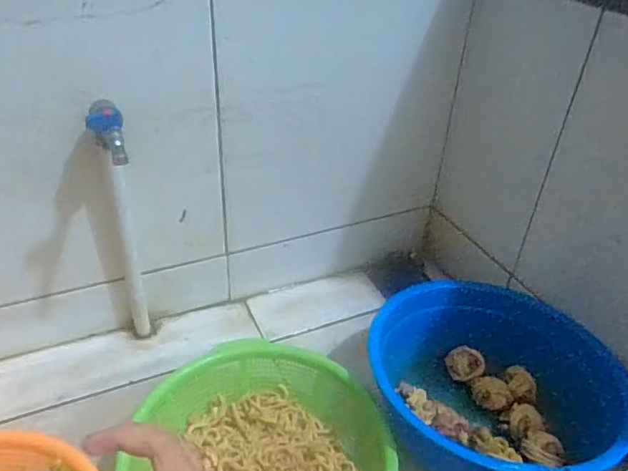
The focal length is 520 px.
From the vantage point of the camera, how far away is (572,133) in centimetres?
67.3

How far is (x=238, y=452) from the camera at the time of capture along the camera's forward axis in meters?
0.578

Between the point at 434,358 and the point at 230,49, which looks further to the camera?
the point at 434,358

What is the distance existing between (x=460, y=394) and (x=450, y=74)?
19.43 inches

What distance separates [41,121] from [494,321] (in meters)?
0.667

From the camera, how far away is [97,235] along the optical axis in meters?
0.703

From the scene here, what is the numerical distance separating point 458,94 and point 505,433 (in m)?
0.512

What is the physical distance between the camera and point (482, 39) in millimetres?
775

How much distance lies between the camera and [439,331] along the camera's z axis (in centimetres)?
80.4

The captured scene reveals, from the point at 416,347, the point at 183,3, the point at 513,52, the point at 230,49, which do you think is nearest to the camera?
the point at 183,3

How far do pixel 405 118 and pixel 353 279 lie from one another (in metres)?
0.297

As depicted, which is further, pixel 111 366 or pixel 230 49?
pixel 111 366

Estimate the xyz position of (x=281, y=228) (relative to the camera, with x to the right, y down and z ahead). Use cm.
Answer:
(-5.3, -1.1, 84.7)

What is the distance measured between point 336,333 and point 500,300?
0.260 metres

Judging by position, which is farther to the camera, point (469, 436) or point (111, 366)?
point (111, 366)

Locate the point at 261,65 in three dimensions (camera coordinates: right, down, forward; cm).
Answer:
(-6.9, -22.0, 67.1)

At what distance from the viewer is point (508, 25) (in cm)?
73.3

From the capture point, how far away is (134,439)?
0.303 meters

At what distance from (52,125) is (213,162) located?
20.4cm

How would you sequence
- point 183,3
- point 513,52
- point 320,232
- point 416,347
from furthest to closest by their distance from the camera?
point 320,232 → point 416,347 → point 513,52 → point 183,3

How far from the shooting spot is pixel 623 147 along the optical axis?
62.2 centimetres

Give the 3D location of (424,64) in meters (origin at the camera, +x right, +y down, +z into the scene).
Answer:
(0.170, -0.262, 0.796)

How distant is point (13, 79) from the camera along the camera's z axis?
0.563 metres
